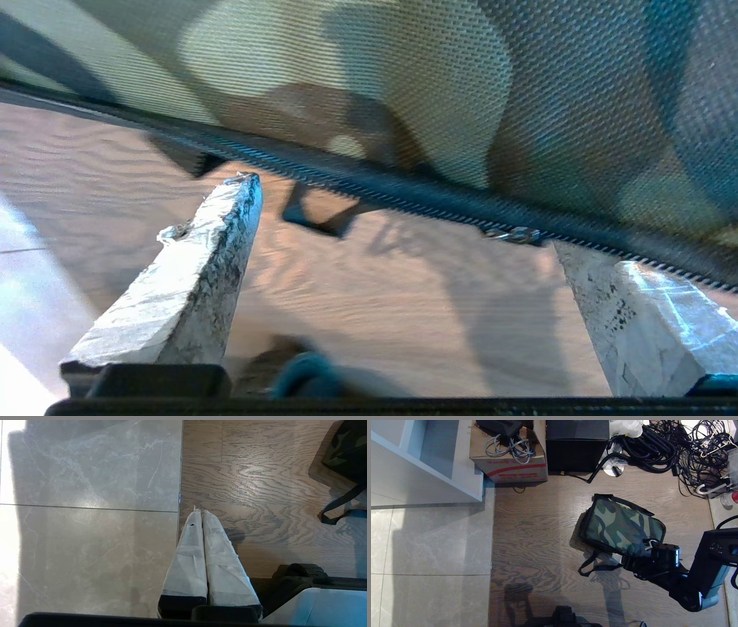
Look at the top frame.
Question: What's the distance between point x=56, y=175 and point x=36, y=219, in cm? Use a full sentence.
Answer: distance from point x=56, y=175 to point x=36, y=219 is roughly 12.3 centimetres

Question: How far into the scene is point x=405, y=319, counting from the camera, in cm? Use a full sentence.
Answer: Point x=405, y=319 sits 35.8 centimetres from the camera.

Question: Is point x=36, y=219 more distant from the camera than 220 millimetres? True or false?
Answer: true

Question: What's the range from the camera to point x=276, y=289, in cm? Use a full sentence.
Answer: Point x=276, y=289 lies at roughly 40.3 centimetres from the camera.

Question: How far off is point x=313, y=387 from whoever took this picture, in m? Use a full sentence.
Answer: Along the camera's viewing axis, point x=313, y=387 is 0.398 metres out.

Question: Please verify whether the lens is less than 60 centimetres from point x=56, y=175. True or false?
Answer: true

